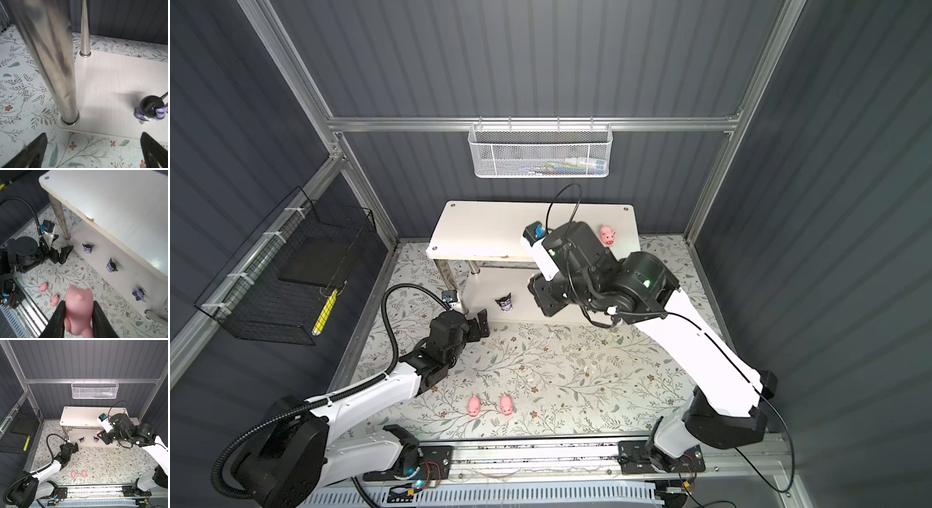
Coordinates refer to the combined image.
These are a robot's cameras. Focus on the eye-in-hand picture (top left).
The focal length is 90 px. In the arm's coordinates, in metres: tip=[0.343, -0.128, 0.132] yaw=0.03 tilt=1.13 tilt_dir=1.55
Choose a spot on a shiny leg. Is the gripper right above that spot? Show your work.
Shiny leg: at (53, 65)
Where the gripper would land: (86, 150)
Error right in the picture ≈ -0.030 m
Error up in the picture ≈ 0.026 m
Picture right, in the arm's axes = (cos(yaw), sin(yaw)) = (cos(0.03), sin(0.03)) = (1.000, 0.030)
Picture up, in the arm's axes = (-sin(yaw), cos(yaw)) = (-0.030, 1.000)
Move = error right × picture right + error up × picture up = -0.030 × (1.000, 0.030) + 0.026 × (-0.030, 1.000) = (-0.031, 0.025) m
Target = tip + move = (0.343, -0.128) + (-0.031, 0.025) = (0.312, -0.103) m
Distance to move = √((-0.031)² + 0.025²) = 0.040 m
Lined up (within 0.02 m)? 0.040 ≥ 0.02, so no
